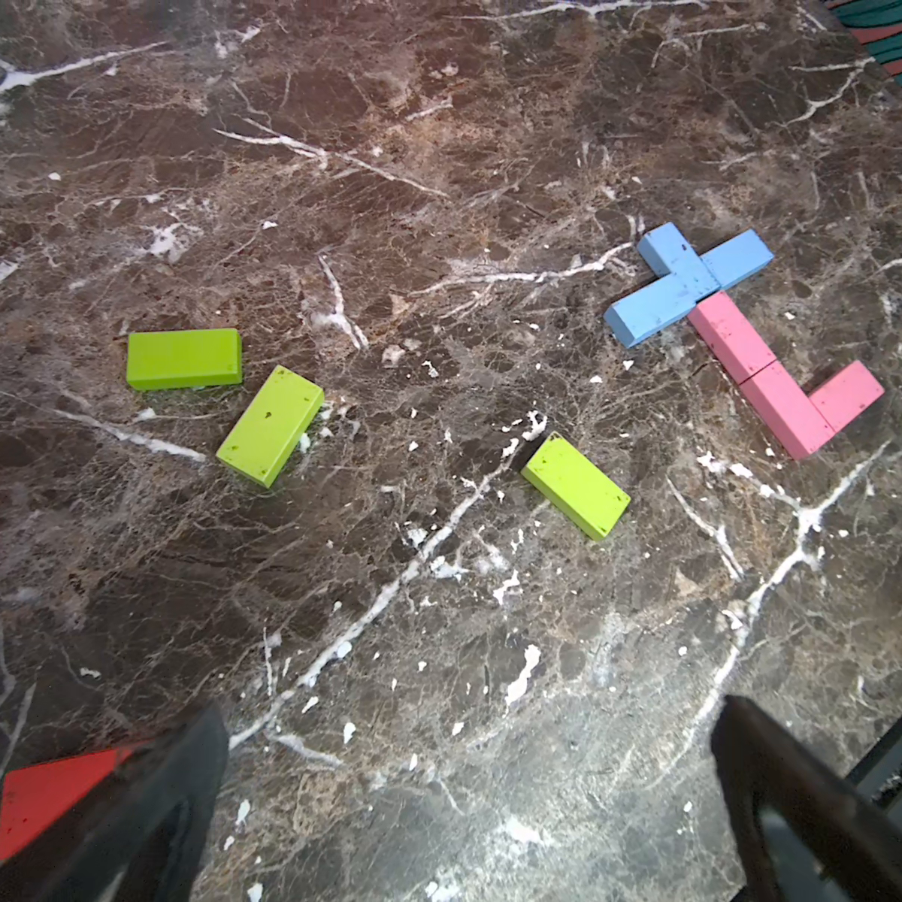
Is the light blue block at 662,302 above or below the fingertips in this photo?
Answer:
above
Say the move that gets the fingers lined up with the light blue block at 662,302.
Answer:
right by 0.140 m, up by 0.006 m
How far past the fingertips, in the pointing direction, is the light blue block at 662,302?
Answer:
0.300 m
